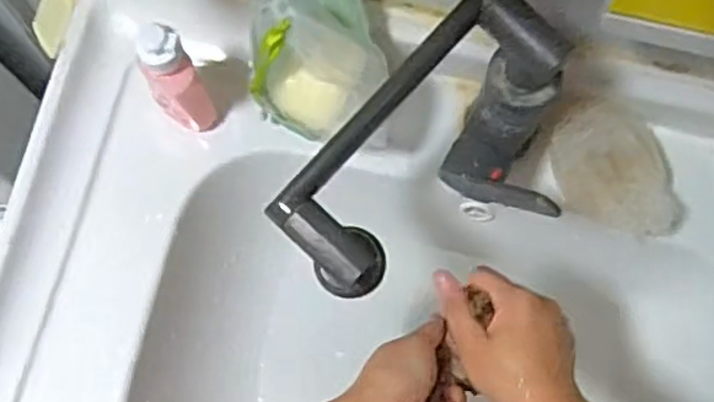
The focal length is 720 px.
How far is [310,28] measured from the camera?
0.501 metres

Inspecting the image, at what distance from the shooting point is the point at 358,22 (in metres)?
0.547

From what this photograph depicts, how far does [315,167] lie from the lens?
0.443 meters

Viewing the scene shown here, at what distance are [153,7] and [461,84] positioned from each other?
0.840 feet

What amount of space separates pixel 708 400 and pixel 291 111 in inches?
15.77

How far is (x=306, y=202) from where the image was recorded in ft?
1.444

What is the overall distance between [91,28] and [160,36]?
0.128 meters

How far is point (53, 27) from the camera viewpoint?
26.05 inches

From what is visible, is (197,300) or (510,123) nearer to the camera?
(510,123)

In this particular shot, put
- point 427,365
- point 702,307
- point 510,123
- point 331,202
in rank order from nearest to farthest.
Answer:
point 427,365, point 510,123, point 702,307, point 331,202

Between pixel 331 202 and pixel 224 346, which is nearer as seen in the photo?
pixel 224 346

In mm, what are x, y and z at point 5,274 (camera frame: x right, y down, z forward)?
(-263, 57, 547)

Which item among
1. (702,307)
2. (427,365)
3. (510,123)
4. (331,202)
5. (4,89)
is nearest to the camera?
(427,365)

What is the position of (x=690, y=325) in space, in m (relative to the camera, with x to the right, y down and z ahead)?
(0.276, 0.104, 0.584)

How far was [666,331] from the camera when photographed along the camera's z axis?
59.9 cm

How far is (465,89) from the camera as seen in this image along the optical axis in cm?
61.8

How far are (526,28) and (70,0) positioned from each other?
1.257 feet

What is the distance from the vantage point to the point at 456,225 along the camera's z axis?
62.8 cm

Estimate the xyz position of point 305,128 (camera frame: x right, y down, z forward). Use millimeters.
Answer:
(-38, -51, 549)

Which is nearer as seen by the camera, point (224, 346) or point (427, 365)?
point (427, 365)

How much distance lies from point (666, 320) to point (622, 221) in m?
0.119

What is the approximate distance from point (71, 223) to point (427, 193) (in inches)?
11.19

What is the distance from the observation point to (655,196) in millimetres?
547
